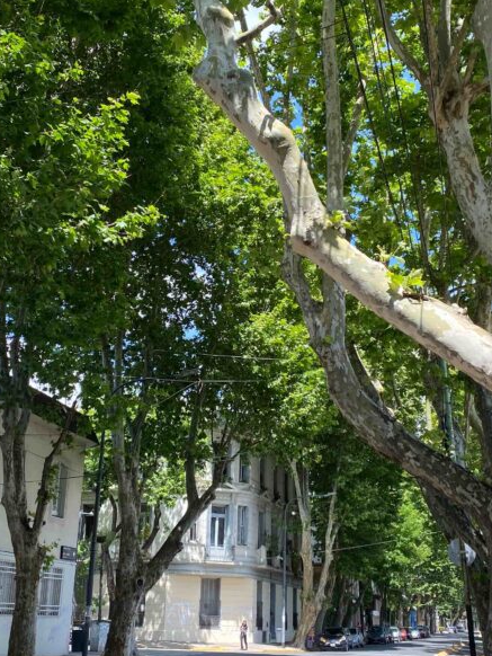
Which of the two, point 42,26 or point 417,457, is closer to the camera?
point 417,457

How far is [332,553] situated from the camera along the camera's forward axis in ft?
136

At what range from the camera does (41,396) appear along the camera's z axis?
2233cm

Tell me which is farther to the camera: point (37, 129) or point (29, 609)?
point (29, 609)

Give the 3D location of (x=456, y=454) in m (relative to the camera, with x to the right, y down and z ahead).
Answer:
(3.98, 2.39, 16.09)

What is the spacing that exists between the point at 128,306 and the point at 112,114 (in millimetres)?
5458

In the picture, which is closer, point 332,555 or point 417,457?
point 417,457

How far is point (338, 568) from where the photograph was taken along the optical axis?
45320mm

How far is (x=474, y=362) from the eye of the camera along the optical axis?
4770 mm

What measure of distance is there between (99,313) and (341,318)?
25.1 feet

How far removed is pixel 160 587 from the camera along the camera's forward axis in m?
44.9

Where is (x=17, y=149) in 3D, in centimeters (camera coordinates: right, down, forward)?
(-335, -261, 1237)

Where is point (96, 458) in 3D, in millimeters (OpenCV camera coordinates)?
(-5208, 4516, 29503)

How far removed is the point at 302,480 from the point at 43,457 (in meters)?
15.7

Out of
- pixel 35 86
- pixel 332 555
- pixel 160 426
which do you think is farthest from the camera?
pixel 332 555

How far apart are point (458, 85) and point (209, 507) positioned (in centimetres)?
3838

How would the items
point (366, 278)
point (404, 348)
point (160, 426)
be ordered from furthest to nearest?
point (160, 426), point (404, 348), point (366, 278)

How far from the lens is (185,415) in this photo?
24.1 metres

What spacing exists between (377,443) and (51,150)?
6.58 metres

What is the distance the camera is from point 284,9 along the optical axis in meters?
11.9

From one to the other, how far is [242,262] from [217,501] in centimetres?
2728

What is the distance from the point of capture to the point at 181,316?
2199cm

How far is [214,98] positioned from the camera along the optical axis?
6.39m
